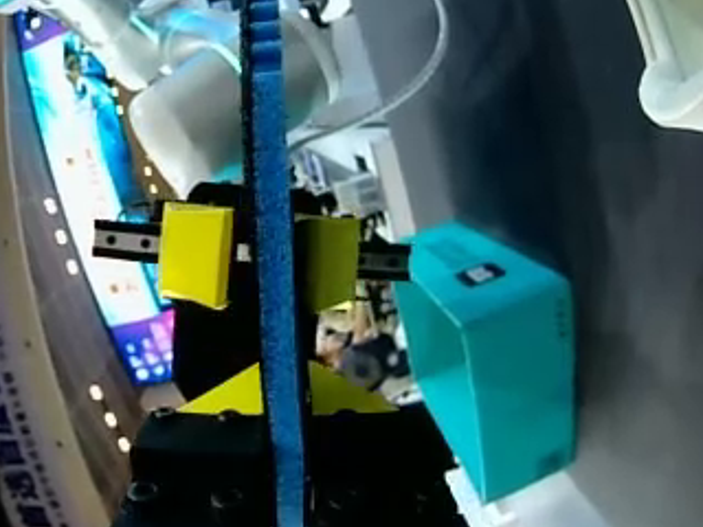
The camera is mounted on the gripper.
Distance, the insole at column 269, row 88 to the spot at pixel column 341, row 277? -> 0.06 metres
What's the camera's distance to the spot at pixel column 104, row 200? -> 5.97 metres
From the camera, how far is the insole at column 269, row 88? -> 0.08 metres
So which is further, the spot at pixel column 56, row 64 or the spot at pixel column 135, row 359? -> the spot at pixel column 135, row 359
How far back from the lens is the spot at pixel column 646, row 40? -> 0.16 metres
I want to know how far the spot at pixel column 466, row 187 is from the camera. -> 0.71 metres
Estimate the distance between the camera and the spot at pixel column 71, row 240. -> 5.96 metres
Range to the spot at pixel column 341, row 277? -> 0.12 metres
